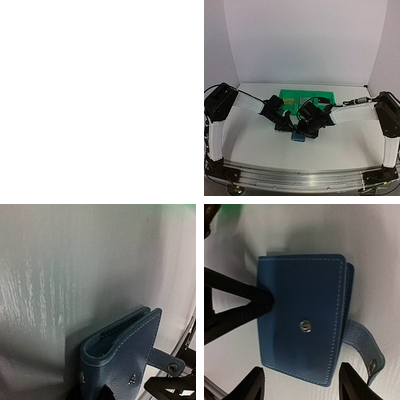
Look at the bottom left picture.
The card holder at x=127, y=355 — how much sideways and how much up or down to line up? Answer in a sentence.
Lining the jaws up with the card holder at x=127, y=355 requires a translation of 1 inch right and 1 inch up.
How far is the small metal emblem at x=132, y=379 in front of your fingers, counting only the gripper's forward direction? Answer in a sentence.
In the gripper's forward direction, the gap from the tips to the small metal emblem at x=132, y=379 measures 1 inch.
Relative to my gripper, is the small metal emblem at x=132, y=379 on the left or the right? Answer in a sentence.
To line up with the small metal emblem at x=132, y=379, the gripper must shift right.
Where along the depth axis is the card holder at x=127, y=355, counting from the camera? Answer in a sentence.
By my estimate, the card holder at x=127, y=355 is 4 inches from the camera.
